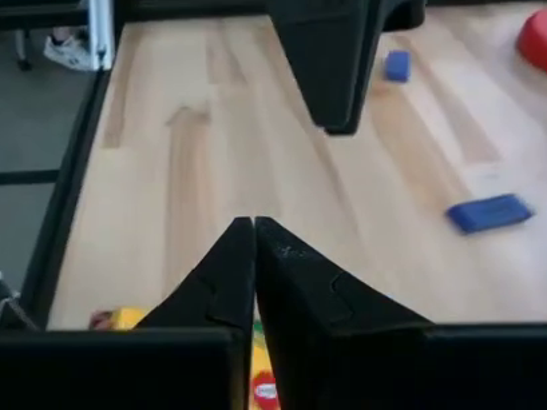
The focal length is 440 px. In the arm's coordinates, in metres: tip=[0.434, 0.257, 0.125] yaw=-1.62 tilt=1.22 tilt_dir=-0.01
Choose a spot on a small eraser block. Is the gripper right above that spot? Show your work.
Small eraser block: pixel (496, 211)
Where the gripper would land: below the picture
Offset right in the picture ≈ 0.156 m
Offset up in the picture ≈ 0.127 m
Picture right, in the arm's axes = (cos(yaw), sin(yaw)) = (cos(-1.62), sin(-1.62)) = (-0.049, -0.999)
Picture up, in the arm's axes = (-sin(yaw), cos(yaw)) = (0.999, -0.049)
Move = offset right * picture right + offset up * picture up = 0.156 * (-0.049, -0.999) + 0.127 * (0.999, -0.049) = (0.119, -0.162) m
Goal = tip + move = (0.434, 0.257) + (0.119, -0.162) = (0.553, 0.095) m
Distance to move = sqrt(0.119^2 + (-0.162)^2) = 0.201 m
Lined up (within 0.02 m)? 0.201 >= 0.02, so no
